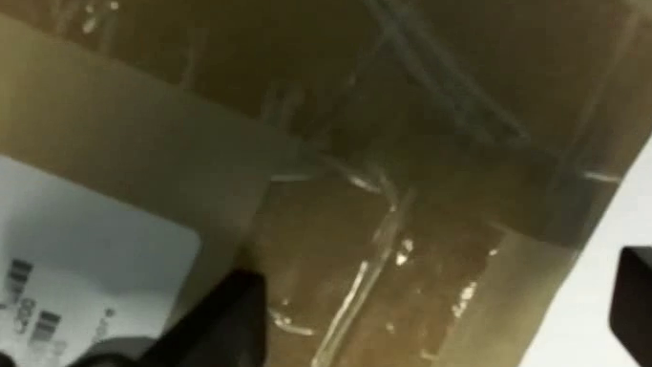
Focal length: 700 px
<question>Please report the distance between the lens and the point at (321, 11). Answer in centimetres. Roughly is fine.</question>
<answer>about 14 centimeters</answer>
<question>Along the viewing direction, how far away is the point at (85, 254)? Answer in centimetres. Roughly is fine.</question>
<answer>about 14 centimeters</answer>
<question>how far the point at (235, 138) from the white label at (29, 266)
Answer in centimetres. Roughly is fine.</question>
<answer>about 5 centimeters</answer>
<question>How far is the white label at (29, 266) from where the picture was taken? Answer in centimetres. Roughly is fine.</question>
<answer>about 14 centimeters</answer>
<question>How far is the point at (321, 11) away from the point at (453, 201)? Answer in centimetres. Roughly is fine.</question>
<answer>about 5 centimeters</answer>
